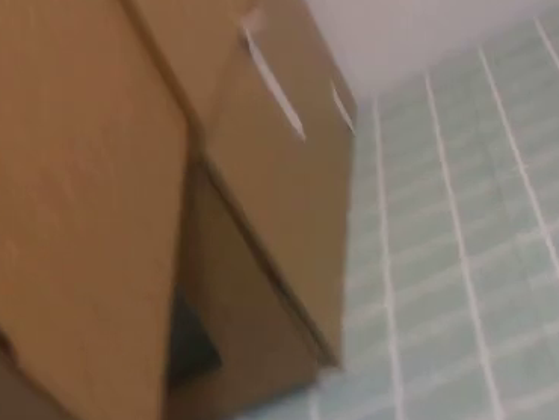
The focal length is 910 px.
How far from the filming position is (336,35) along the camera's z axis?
78.6 centimetres

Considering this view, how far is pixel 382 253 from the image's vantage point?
1.872 feet

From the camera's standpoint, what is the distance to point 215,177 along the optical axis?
1.456 feet

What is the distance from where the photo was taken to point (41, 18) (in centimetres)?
34.7

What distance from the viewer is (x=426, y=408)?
16.89 inches

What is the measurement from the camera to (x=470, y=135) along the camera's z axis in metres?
0.64

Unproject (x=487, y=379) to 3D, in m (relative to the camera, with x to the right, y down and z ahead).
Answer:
(0.097, 0.080, 0.421)

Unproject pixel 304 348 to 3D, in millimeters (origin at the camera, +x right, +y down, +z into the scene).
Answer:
(13, 74, 484)

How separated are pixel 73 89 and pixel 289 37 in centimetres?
33.5

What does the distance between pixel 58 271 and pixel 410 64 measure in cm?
55.0

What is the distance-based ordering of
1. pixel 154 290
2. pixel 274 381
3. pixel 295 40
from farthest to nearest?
pixel 295 40, pixel 274 381, pixel 154 290

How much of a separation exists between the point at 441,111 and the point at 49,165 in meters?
0.44

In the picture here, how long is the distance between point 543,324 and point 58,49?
251 millimetres

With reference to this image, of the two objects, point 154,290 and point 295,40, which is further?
point 295,40

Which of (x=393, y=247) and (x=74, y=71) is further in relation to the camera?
(x=393, y=247)

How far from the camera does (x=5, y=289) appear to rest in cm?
26.9

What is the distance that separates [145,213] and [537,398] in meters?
0.19

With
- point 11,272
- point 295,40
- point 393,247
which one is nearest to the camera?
point 11,272

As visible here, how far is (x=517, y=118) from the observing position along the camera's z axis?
2.035ft

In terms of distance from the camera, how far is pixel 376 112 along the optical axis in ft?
2.53

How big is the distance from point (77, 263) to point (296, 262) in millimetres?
202

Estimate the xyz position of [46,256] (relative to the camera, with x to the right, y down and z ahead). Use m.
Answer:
(-0.073, 0.015, 0.293)
